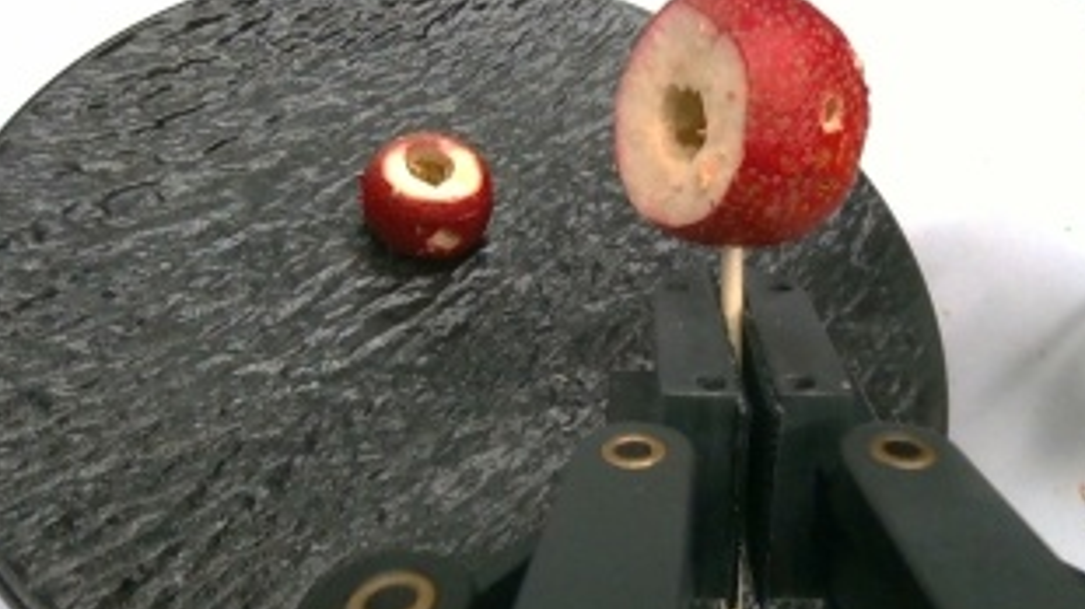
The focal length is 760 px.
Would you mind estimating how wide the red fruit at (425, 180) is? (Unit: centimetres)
The red fruit at (425, 180) has a width of 2.7 centimetres.
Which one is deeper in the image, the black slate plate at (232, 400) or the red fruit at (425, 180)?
Ranking the red fruit at (425, 180) and the black slate plate at (232, 400) by depth, the farther comes out as the red fruit.
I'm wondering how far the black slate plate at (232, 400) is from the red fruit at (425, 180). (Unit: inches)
The distance separating the red fruit at (425, 180) and the black slate plate at (232, 400) is roughly 2.4 inches.
